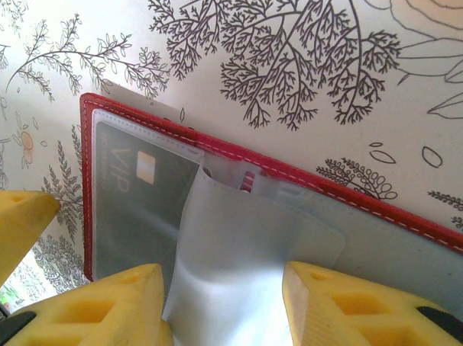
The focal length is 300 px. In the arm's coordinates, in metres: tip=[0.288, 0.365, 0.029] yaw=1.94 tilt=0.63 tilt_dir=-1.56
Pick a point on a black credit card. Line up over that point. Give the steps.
Black credit card: at (143, 180)
Going straight down, the gripper lands at: (226, 274)
Offset right in the image ≈ -0.039 m
Offset up in the image ≈ 0.024 m
Image right, in the arm's axes = (cos(yaw), sin(yaw)) = (cos(1.94), sin(1.94)) = (-0.361, 0.933)
Image up, in the arm's axes = (-sin(yaw), cos(yaw)) = (-0.933, -0.361)
Move = offset right * image right + offset up * image up = -0.039 * (-0.361, 0.933) + 0.024 * (-0.933, -0.361) = (-0.008, -0.045) m
Goal = tip + move = (0.288, 0.365) + (-0.008, -0.045) = (0.280, 0.320) m
Distance to move = sqrt((-0.008)^2 + (-0.045)^2) = 0.046 m
Lined up already (within 0.02 m)? 0.046 >= 0.02, so no
